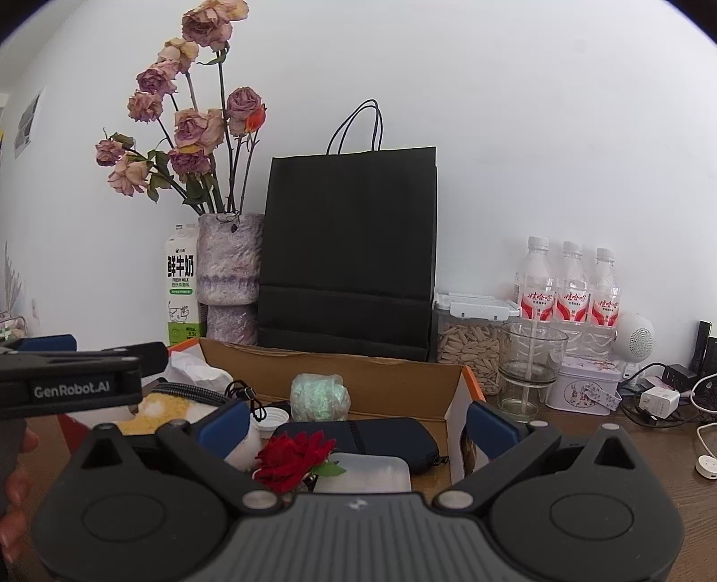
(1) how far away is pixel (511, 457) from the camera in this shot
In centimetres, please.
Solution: Estimated at 7.0 cm.
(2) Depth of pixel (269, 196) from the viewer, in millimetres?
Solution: It's about 465 mm away.
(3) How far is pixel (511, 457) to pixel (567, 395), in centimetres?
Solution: 39.5 cm
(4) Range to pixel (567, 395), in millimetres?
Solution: Pixel (567, 395) sits about 376 mm away.
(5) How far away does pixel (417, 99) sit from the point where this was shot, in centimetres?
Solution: It's 47.2 cm away.
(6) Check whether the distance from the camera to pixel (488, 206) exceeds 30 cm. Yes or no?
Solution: Yes.
